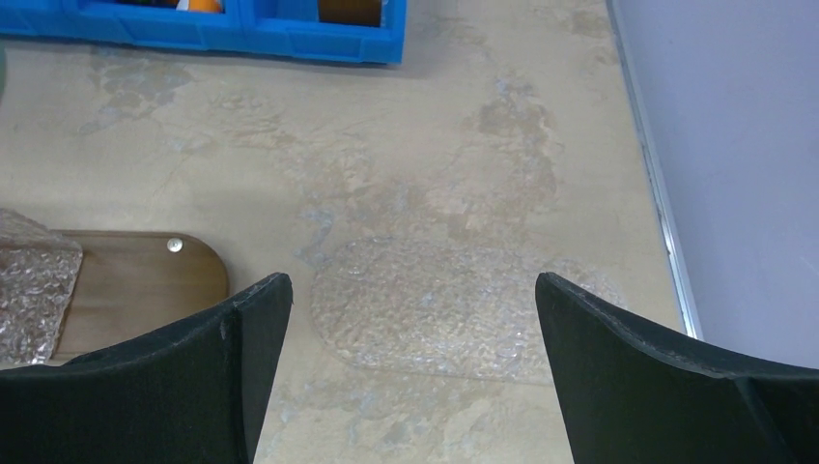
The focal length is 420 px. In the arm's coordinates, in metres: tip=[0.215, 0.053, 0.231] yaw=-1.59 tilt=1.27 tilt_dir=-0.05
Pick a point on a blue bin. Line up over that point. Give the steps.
Blue bin: pixel (263, 26)
Spot straight below the gripper: (385, 351)
Offset right in the image ≈ -0.126 m
Offset up in the image ≈ 0.287 m
Image right, in the arm's axes = (cos(yaw), sin(yaw)) = (cos(-1.59), sin(-1.59)) = (-0.019, -1.000)
Image up, in the arm's axes = (-sin(yaw), cos(yaw)) = (1.000, -0.019)
Move = offset right * image right + offset up * image up = -0.126 * (-0.019, -1.000) + 0.287 * (1.000, -0.019) = (0.289, 0.121) m
New position = tip + move = (0.215, 0.053) + (0.289, 0.121) = (0.504, 0.174) m
Length of the move = sqrt(0.289^2 + 0.121^2) = 0.313 m
Already lined up (within 0.02 m)? 0.313 >= 0.02, so no
